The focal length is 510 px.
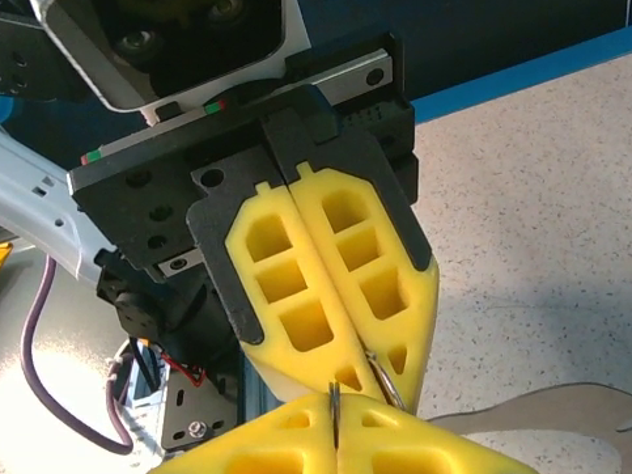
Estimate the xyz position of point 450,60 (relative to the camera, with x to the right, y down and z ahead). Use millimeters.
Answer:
(177, -231, 662)

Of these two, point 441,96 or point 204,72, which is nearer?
point 204,72

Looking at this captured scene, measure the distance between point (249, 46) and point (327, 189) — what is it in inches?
1.49

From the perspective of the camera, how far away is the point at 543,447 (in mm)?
335

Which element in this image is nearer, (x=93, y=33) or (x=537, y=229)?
(x=93, y=33)

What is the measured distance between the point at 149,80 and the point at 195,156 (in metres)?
0.033

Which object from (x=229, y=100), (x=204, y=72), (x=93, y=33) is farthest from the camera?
(x=229, y=100)

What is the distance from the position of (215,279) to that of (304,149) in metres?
0.039

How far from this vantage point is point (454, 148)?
0.578m

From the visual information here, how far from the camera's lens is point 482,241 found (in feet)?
1.549

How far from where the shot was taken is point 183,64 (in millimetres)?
106

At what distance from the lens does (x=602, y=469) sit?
31.5cm

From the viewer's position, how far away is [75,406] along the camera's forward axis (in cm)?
49.7

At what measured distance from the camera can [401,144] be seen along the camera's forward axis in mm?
172

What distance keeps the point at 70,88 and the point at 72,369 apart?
408 millimetres

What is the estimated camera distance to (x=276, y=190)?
127mm

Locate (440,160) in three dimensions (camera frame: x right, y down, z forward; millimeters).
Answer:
(140, -86, 571)

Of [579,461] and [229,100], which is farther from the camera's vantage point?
[579,461]

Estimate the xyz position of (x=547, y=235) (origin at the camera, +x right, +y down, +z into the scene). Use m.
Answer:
(0.208, -0.002, 0.453)

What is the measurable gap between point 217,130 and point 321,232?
40 millimetres

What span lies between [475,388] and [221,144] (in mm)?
313

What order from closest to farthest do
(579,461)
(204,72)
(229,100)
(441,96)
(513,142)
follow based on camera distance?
1. (204,72)
2. (229,100)
3. (579,461)
4. (513,142)
5. (441,96)

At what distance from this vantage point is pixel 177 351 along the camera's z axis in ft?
1.406
